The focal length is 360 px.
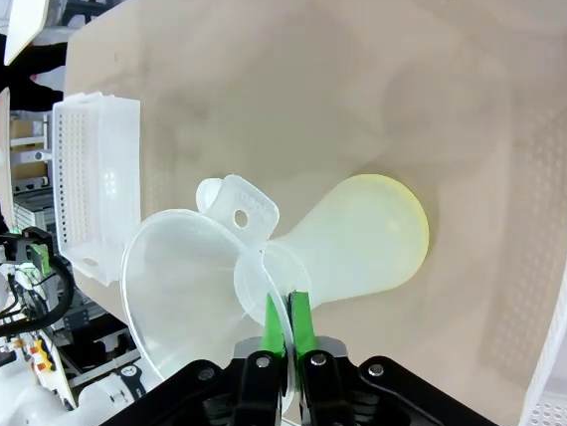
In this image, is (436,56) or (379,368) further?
(436,56)

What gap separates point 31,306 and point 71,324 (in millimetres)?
299

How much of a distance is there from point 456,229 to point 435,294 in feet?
0.204

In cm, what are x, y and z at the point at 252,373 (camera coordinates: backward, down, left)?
(-9.6, 4.6, 0.9)

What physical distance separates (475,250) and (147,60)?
49.1 cm

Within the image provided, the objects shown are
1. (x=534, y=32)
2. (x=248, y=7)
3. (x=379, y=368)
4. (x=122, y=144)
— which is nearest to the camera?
(x=379, y=368)

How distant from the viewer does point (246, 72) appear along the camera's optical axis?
0.379 m

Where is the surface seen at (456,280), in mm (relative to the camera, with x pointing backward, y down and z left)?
(-285, 58, -151)

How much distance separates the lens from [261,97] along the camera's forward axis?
373 mm

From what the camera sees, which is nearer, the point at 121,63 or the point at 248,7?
the point at 248,7

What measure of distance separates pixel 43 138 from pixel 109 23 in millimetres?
3077

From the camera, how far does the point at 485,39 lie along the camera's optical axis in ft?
0.782

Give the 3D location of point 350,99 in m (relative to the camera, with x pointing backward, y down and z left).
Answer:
(-0.317, -0.105, -0.062)

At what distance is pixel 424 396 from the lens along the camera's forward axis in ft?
0.278

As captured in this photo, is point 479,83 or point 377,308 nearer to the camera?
point 479,83

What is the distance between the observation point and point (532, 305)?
0.247 m

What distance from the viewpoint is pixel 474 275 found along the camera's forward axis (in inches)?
10.84

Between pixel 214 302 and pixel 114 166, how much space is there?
0.383 meters

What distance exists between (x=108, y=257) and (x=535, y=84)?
566mm

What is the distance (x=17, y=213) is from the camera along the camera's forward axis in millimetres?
1539

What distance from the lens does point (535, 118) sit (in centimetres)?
22.8

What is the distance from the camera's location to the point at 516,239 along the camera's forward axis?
25.1cm

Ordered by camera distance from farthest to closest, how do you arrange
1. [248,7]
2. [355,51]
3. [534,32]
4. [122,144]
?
[122,144] → [248,7] → [355,51] → [534,32]
